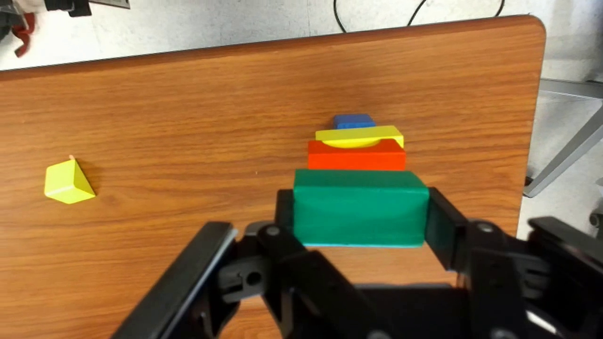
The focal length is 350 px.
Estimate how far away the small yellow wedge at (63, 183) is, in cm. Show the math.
True size ~ 3.9 cm
Edges: (54, 165), (74, 203)
Size in pixels = sqrt((74 - 54)**2 + (203 - 165)**2) = 43 px
Distance from the camera = focal length * true size / size in pixels = 350 * 3.9 / 43 = 31.7 cm
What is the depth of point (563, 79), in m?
1.04
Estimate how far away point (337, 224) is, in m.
0.15
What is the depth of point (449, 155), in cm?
31.7
